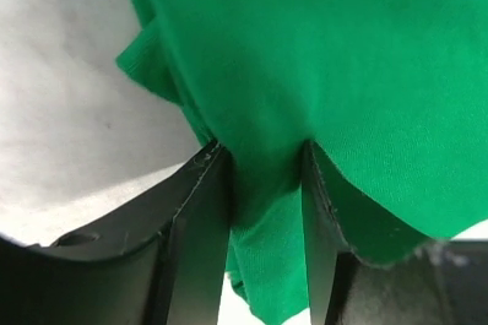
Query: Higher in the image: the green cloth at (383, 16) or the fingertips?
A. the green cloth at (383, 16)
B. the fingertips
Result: A. the green cloth at (383, 16)
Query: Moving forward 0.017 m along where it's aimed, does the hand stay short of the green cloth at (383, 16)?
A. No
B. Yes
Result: B. Yes
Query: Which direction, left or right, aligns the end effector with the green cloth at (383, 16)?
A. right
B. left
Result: A. right
